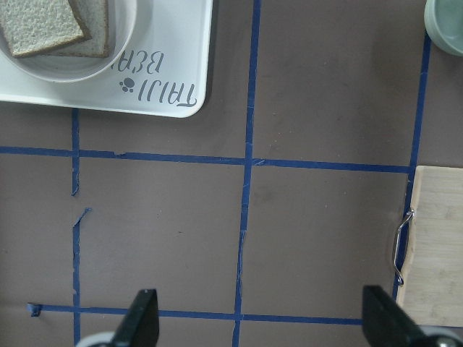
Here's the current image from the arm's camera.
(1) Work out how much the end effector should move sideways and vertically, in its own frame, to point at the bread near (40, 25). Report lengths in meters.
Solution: Move the gripper 0.256 meters left and 0.215 meters up.
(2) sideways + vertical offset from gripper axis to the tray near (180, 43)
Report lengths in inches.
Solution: The sideways and vertical offset from the gripper's axis to the tray near (180, 43) is 3.3 inches left and 7.9 inches up.
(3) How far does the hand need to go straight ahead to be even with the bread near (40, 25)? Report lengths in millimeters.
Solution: 288 millimeters in the pointing direction.
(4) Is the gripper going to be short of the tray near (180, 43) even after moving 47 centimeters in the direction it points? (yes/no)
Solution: No
